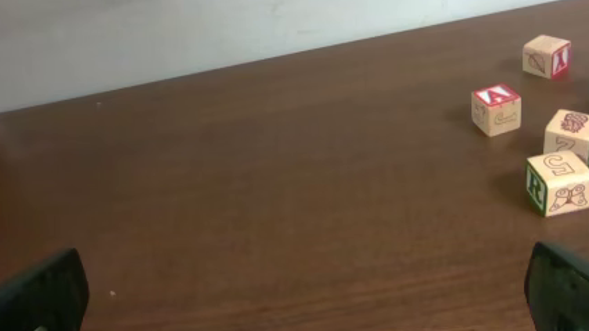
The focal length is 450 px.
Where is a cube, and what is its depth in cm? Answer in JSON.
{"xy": [559, 172], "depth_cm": 29.2}
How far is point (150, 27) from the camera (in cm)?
62.7
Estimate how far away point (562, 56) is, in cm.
43.3
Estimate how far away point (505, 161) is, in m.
0.357
